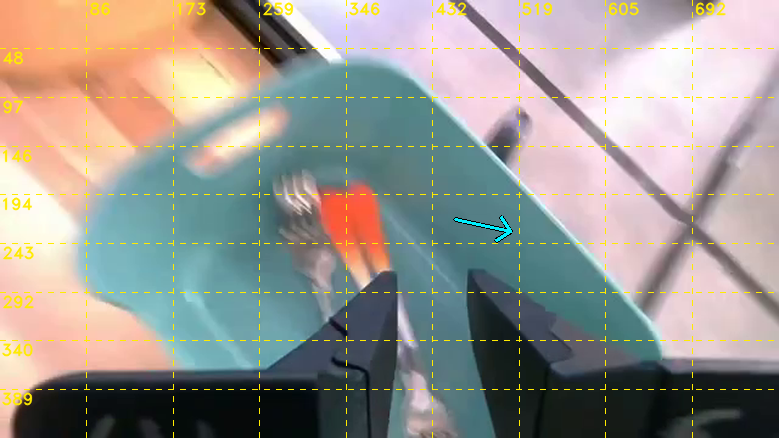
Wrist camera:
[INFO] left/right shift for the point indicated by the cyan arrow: right 1.7in
